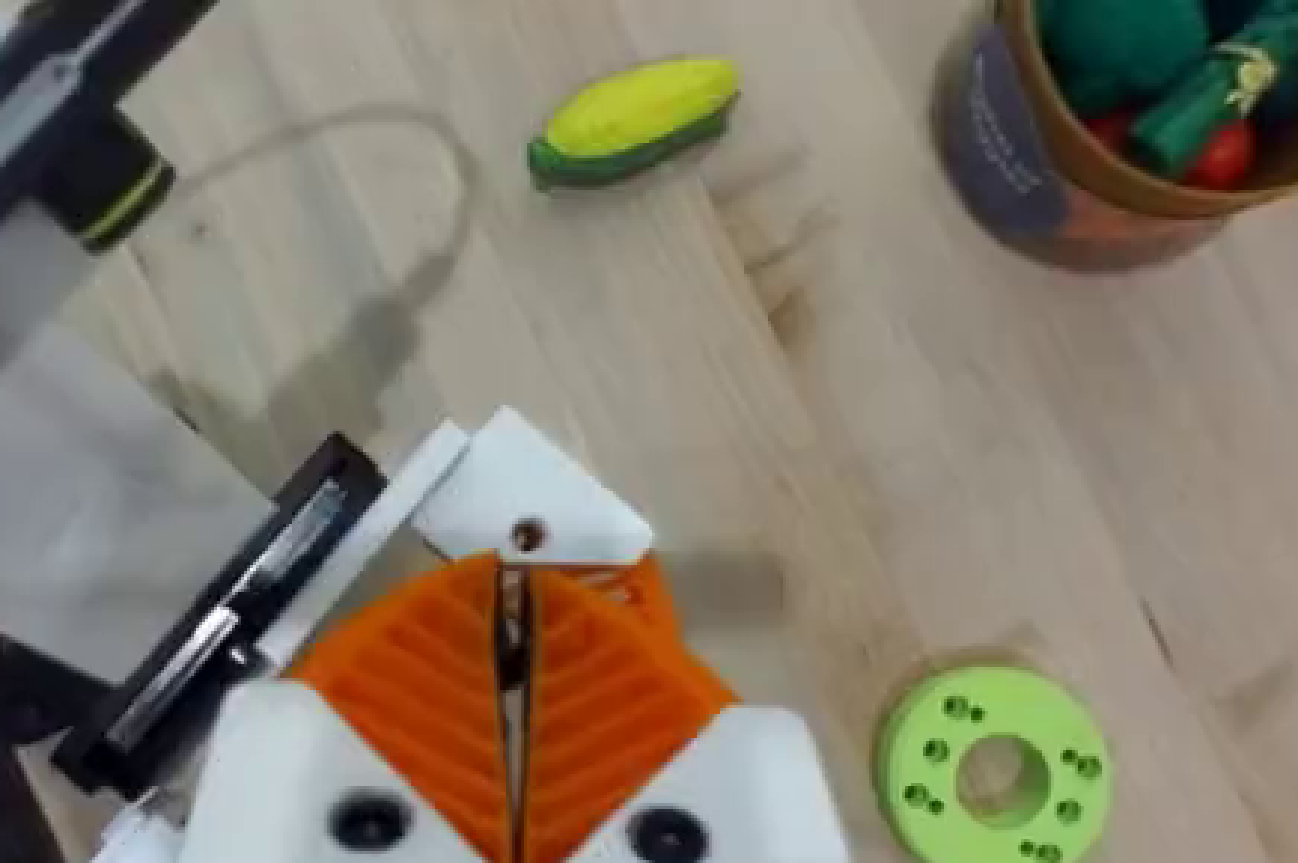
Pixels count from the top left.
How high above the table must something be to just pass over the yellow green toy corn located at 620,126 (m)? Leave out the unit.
0.027
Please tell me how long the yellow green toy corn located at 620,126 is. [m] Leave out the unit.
0.090
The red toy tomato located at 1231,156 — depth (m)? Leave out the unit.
0.393
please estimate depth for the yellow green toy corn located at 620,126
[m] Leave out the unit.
0.428
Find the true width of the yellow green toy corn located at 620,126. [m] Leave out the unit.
0.038
